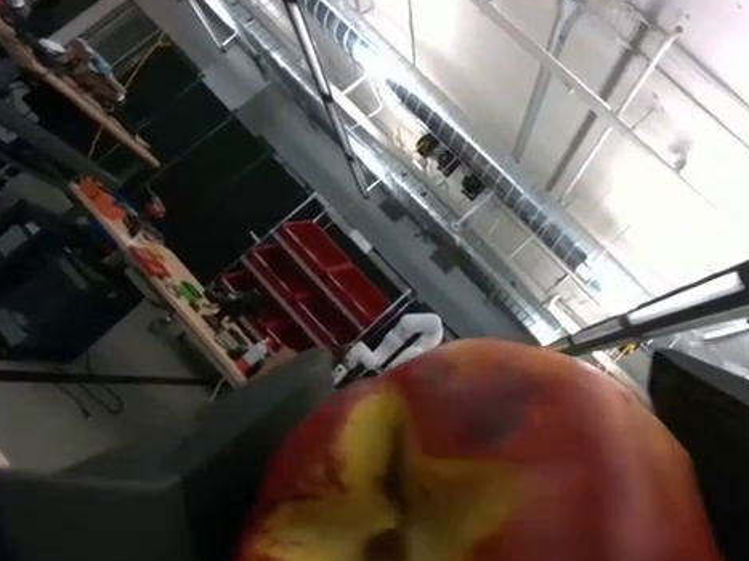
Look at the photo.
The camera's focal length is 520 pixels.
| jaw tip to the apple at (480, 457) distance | 4.5 centimeters |
